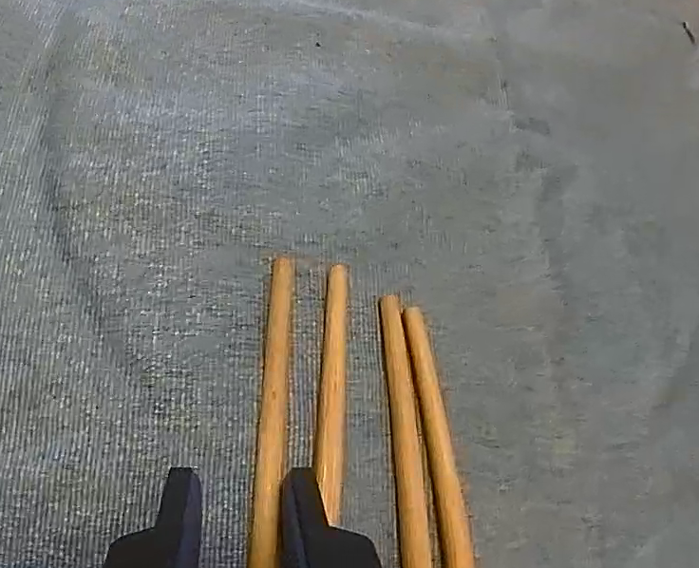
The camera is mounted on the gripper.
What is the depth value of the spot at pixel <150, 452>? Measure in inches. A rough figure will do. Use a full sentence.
The camera is separated from the spot at pixel <150, 452> by 5 in.
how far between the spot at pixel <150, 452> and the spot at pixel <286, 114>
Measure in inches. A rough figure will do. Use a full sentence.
distance from the spot at pixel <150, 452> to the spot at pixel <286, 114> is roughly 4 in
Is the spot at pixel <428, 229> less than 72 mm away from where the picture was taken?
No.
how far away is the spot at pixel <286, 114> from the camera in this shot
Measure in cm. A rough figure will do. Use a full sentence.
The spot at pixel <286, 114> sits 17 cm from the camera.
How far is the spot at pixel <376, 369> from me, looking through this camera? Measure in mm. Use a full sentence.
The z-distance from the camera to the spot at pixel <376, 369> is 148 mm.
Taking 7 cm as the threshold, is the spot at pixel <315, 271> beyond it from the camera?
Yes.
